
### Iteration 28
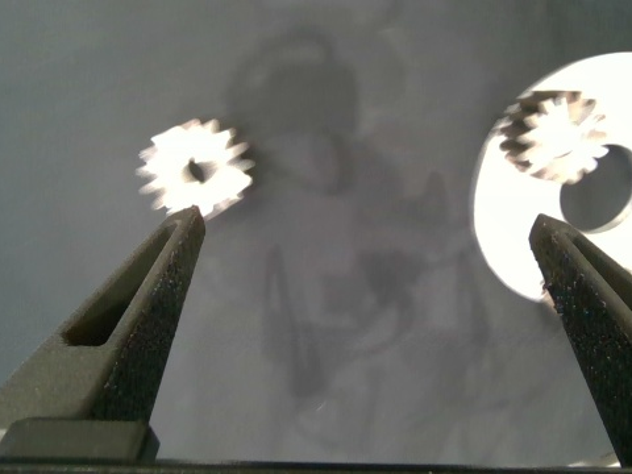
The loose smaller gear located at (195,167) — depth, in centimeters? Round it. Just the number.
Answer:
20
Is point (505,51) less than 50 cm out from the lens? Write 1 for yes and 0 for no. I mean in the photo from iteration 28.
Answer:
1
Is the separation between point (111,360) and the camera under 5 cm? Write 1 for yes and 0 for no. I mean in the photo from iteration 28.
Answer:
0

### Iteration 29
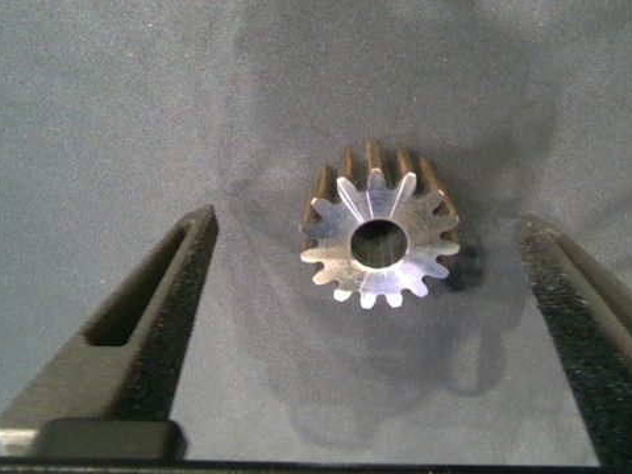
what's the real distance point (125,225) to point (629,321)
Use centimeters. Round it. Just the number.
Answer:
15

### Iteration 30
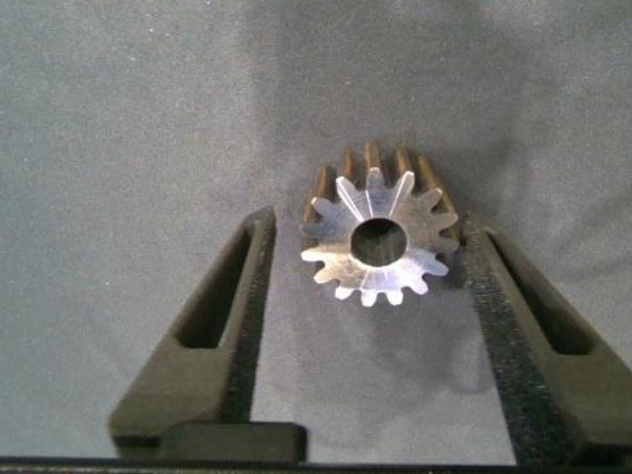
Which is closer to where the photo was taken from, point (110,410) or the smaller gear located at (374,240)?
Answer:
smaller gear located at (374,240)

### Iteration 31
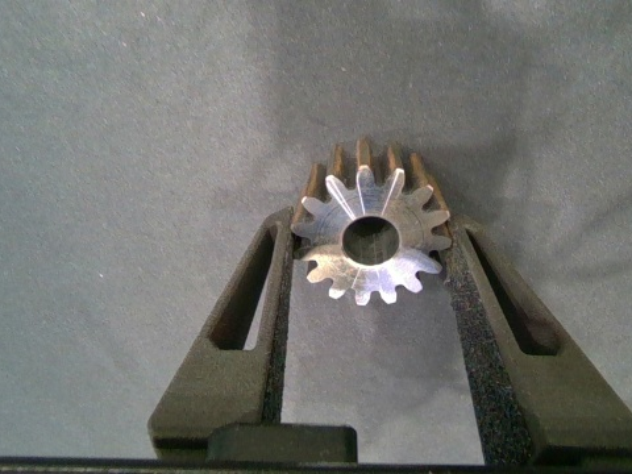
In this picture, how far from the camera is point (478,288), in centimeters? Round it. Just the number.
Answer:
9
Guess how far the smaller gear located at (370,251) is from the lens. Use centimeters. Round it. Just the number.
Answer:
12
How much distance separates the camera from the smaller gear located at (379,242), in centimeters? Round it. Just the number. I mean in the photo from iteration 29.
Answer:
12
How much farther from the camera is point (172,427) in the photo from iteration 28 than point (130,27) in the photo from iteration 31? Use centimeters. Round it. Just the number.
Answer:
15

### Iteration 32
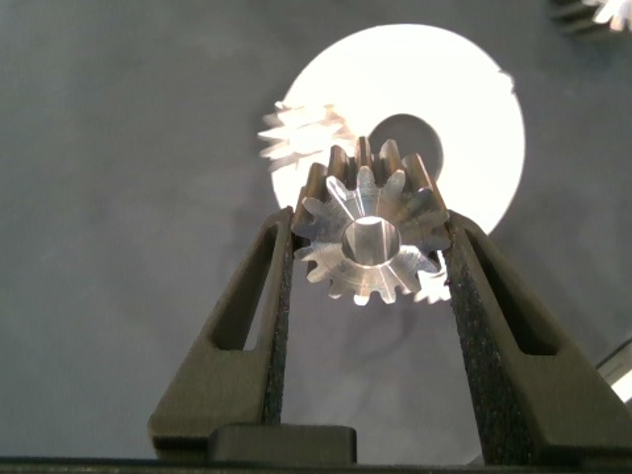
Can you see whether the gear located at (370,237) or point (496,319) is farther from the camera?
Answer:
gear located at (370,237)
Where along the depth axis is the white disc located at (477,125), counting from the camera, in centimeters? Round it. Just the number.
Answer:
24
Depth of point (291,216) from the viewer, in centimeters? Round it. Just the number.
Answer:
12
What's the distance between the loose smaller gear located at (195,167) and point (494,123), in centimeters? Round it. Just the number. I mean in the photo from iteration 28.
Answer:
15

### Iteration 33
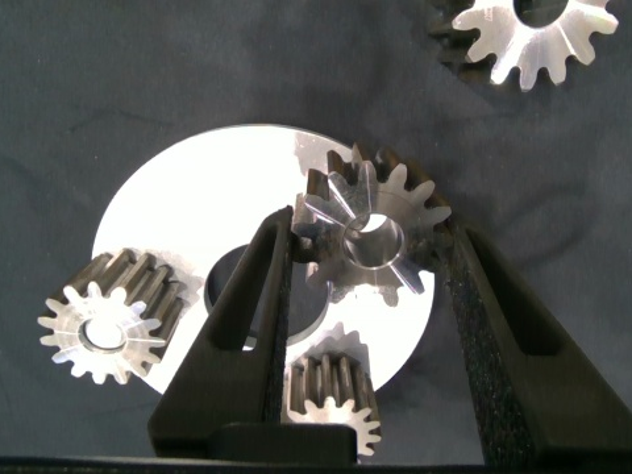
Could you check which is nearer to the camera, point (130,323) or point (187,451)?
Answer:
point (187,451)
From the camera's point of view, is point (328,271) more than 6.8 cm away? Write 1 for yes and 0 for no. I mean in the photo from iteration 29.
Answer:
1
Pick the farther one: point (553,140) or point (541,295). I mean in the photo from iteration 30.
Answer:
point (553,140)
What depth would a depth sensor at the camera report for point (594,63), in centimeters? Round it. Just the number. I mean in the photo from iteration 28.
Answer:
21
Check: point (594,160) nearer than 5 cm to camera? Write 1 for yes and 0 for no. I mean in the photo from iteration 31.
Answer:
0
